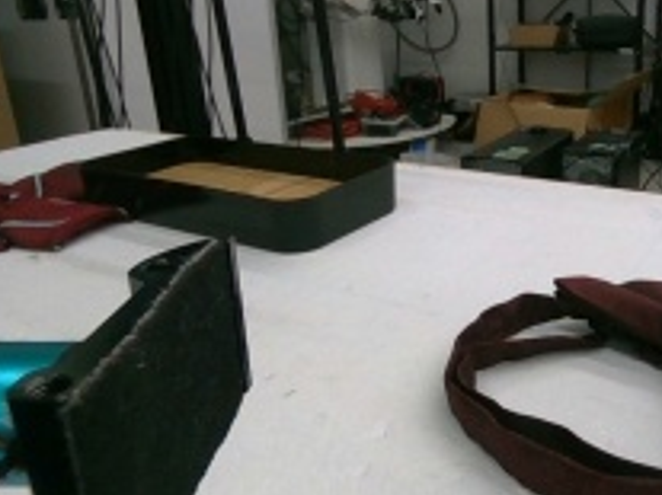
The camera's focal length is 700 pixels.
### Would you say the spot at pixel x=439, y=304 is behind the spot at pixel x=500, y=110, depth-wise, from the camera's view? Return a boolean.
False

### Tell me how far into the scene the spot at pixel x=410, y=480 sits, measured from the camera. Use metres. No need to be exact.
The distance from the camera to the spot at pixel x=410, y=480 comes out to 0.2 m.

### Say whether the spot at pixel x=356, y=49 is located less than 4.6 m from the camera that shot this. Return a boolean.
True

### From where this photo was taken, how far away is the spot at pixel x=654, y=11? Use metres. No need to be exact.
Looking through the camera, the spot at pixel x=654, y=11 is about 2.9 m away.

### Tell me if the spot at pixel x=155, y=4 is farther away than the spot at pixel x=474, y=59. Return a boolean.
False

